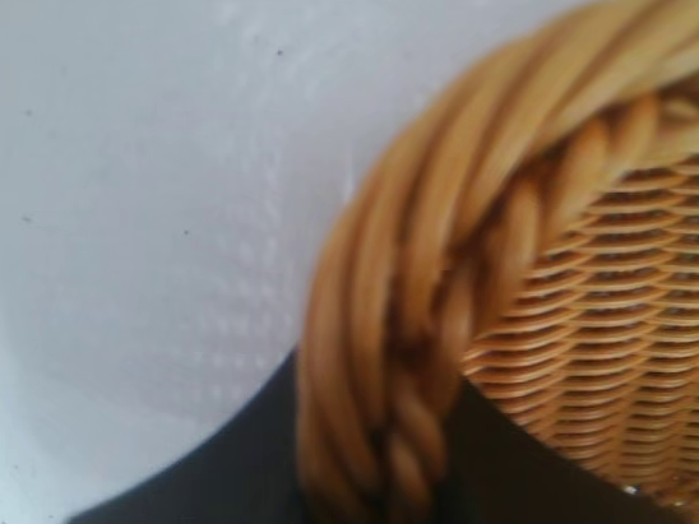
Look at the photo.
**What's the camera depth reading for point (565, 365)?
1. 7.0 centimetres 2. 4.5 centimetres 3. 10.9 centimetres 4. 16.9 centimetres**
4

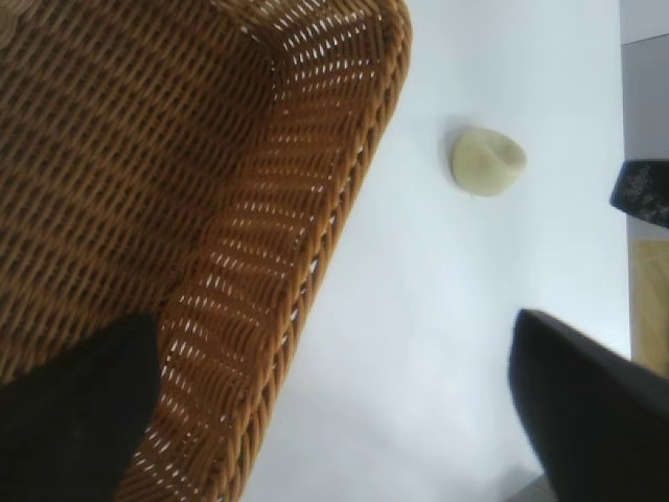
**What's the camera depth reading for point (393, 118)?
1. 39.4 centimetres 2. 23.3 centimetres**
1

